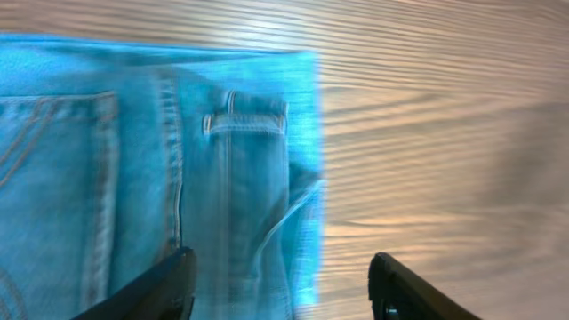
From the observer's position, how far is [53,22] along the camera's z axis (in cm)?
17.6

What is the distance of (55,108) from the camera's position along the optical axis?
174 mm

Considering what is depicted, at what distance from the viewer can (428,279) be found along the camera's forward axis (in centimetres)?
31.6

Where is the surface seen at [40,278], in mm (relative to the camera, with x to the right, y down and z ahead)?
(-156, 75, 182)

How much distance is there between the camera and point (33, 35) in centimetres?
17.5

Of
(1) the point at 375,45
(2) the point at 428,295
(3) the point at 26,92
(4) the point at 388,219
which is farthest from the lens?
(4) the point at 388,219

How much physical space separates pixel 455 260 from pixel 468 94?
18.2cm

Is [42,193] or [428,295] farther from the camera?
[42,193]

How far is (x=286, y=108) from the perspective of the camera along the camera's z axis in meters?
0.230

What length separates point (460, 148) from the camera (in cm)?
29.1

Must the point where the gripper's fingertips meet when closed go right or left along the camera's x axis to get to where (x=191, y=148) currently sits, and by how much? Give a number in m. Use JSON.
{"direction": "left", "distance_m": 0.066}

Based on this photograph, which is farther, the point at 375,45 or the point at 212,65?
the point at 375,45

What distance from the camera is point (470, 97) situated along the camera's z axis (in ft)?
0.924

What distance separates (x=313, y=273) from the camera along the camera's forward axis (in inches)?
10.59

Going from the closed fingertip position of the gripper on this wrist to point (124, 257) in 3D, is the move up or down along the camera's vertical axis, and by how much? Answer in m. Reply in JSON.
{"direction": "down", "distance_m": 0.033}

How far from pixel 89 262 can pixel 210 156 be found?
104 millimetres

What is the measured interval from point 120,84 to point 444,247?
1.114 feet

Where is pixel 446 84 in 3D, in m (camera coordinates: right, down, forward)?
(0.152, -0.072, 0.270)

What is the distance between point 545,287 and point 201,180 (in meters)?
0.471

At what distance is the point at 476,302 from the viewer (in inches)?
13.74

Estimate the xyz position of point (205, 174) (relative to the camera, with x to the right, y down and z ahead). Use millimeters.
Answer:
(-58, 10, 209)

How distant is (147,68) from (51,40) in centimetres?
5.7

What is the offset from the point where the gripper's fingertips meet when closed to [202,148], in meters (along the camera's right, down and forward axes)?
(-0.059, -0.043, 0.111)

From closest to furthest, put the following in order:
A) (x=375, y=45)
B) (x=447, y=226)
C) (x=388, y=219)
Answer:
(x=375, y=45), (x=388, y=219), (x=447, y=226)

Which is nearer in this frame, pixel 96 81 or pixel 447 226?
pixel 96 81

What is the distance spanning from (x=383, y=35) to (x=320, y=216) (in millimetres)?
165

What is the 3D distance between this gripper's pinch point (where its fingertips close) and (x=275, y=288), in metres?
0.174
